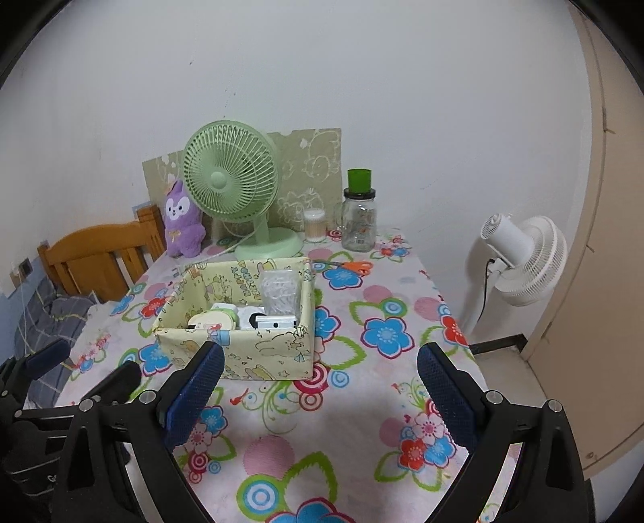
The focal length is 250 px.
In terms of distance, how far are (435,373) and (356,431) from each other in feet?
0.650

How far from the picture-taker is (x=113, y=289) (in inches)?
30.35

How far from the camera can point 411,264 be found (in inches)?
20.43

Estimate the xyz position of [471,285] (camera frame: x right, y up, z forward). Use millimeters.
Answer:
(571, -34, 813)

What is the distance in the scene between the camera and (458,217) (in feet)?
2.201

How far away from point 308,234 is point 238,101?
0.408 m

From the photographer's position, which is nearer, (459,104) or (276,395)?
(276,395)

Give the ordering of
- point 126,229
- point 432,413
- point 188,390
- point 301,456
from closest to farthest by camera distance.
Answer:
1. point 188,390
2. point 301,456
3. point 432,413
4. point 126,229

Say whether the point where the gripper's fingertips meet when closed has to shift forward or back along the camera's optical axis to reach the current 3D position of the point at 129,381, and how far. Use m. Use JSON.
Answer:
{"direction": "back", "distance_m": 0.024}

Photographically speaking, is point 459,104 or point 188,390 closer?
point 188,390

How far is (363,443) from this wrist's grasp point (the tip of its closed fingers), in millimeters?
180

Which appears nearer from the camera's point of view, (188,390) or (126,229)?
(188,390)

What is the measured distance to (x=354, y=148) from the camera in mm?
574

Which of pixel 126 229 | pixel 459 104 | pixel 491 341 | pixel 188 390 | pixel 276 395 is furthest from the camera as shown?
pixel 491 341

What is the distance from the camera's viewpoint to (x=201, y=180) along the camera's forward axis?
1.355 ft

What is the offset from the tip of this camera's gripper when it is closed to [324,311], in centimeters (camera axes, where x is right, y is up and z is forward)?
(0.6, -2.3, 28.0)

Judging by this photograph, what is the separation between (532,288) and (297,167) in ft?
2.298

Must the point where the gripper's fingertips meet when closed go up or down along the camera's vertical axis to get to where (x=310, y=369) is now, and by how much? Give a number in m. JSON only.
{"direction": "down", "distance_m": 0.074}

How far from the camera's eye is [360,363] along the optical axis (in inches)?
12.56

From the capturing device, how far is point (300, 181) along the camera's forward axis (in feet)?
2.045

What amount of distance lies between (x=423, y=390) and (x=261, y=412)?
20.3 cm

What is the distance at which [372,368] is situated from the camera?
309 millimetres

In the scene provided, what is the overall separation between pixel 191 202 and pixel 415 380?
0.634m

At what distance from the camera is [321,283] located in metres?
0.476

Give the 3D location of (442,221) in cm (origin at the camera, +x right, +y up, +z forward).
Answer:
(37.3, 16.8, 68.1)

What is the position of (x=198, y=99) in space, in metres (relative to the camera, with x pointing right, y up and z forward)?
(-0.323, 0.468, 0.478)

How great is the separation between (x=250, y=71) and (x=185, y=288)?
1.794ft
